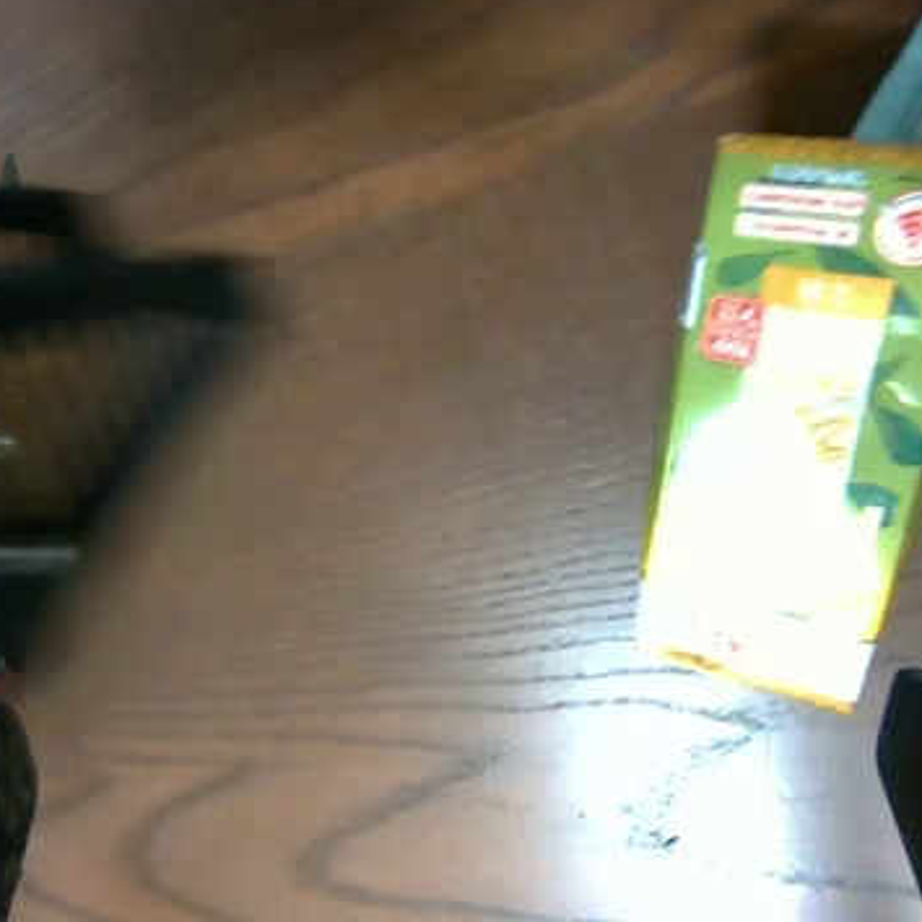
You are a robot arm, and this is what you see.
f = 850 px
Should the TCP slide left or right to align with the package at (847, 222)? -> Should be right.
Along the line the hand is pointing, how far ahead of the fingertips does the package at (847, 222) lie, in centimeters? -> Estimated 10.8 cm.
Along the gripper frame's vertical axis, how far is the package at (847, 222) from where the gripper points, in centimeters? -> You'd move 4.2 cm up.
